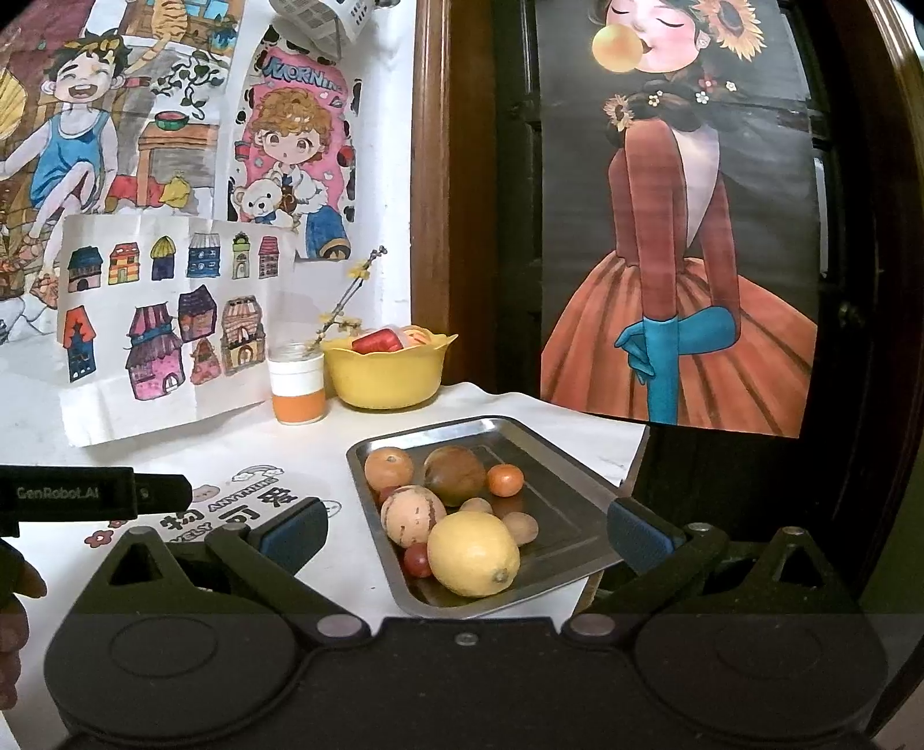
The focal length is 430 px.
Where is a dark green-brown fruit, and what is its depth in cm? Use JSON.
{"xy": [454, 475], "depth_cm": 34.2}
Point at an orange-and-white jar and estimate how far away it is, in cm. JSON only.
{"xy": [297, 387], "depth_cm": 56.2}
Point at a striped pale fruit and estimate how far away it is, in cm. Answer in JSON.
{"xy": [412, 514], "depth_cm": 29.5}
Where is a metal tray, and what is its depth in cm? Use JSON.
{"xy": [554, 462], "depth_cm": 42.3}
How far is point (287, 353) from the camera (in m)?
0.569
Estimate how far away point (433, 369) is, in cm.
63.5
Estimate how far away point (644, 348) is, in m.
0.822
